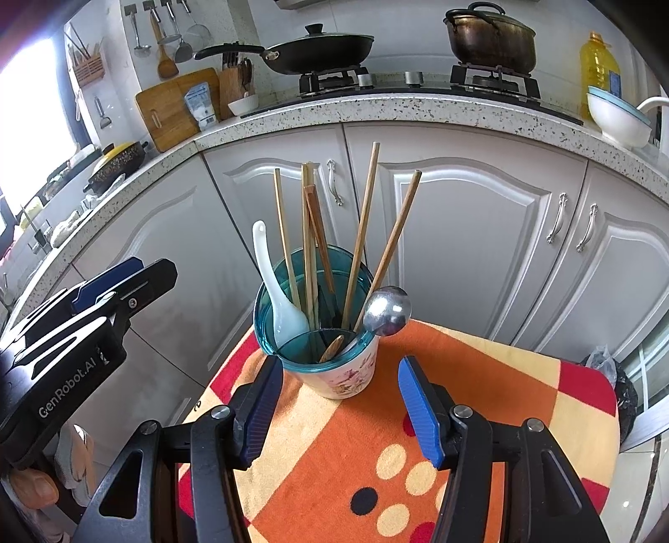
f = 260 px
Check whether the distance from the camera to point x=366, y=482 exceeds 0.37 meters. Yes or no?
No.
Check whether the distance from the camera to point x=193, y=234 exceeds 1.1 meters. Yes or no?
No.
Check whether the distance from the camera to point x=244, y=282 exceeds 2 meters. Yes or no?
No.
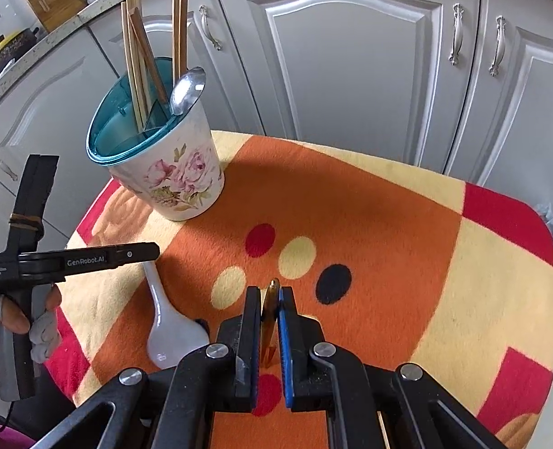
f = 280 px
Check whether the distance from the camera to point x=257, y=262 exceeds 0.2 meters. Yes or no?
Yes.
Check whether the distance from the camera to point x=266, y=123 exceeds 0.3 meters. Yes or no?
Yes.
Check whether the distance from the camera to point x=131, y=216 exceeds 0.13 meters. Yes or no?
Yes.
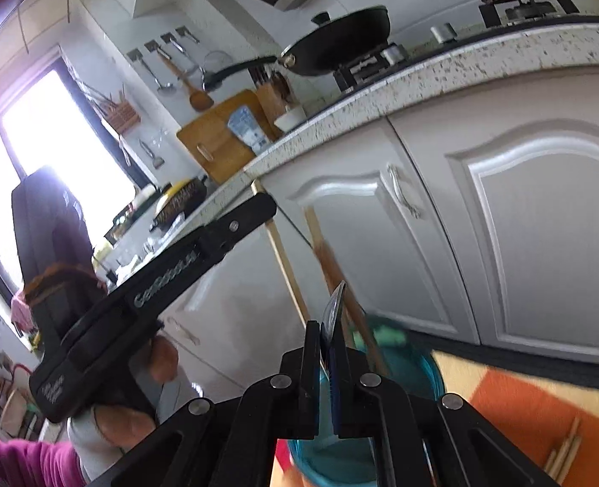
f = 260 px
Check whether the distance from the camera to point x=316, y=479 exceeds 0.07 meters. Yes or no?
Yes.
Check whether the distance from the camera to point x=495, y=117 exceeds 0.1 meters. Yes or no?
Yes.
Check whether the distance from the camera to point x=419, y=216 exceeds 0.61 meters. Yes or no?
No.
